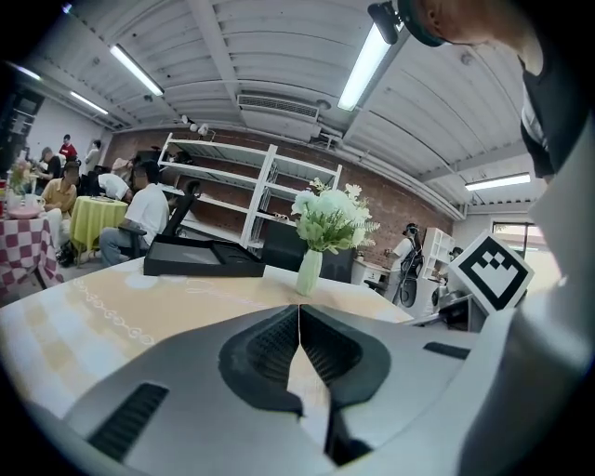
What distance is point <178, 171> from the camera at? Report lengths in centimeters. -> 197.1 centimeters.
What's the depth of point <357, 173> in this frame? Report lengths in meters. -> 2.493 meters.
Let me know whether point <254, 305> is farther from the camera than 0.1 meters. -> Yep.
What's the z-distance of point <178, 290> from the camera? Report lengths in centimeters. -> 20.1 centimeters.
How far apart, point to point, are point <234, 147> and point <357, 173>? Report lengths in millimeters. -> 2221 millimeters.
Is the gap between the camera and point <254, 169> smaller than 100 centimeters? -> Nope.
